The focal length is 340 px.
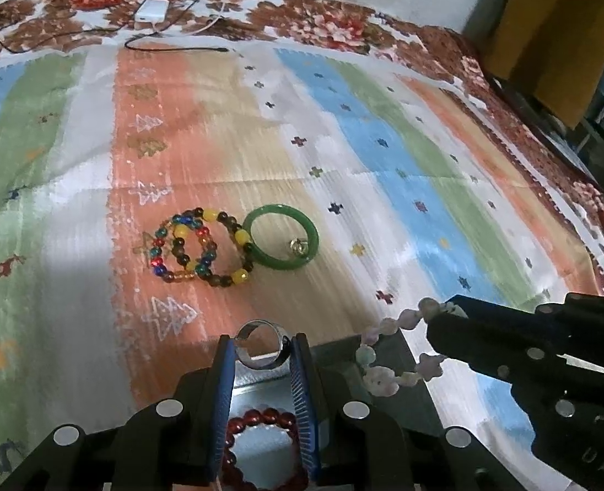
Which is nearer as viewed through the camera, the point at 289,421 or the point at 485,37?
the point at 289,421

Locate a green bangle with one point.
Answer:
(281, 238)

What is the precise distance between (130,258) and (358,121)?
40.3cm

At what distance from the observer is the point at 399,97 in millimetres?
675

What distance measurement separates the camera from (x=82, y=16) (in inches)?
20.52

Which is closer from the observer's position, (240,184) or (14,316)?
(14,316)

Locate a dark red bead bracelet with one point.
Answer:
[264, 457]

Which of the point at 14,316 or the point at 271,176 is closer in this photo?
the point at 14,316

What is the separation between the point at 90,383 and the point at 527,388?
0.244 metres

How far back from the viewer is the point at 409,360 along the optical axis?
8.12 inches

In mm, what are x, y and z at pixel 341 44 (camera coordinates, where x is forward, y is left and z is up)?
(777, -117, 525)

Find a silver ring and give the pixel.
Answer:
(260, 352)

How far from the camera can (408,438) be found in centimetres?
7.1

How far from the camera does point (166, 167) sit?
1.102 ft

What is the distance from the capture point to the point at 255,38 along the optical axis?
0.652 m

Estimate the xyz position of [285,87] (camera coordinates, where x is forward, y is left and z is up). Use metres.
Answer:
(0.529, 0.023, 0.267)

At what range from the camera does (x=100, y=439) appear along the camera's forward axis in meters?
0.062

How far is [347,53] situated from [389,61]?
161 mm

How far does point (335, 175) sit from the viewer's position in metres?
0.408

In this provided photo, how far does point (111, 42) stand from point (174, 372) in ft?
2.064

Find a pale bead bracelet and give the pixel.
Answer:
(388, 358)
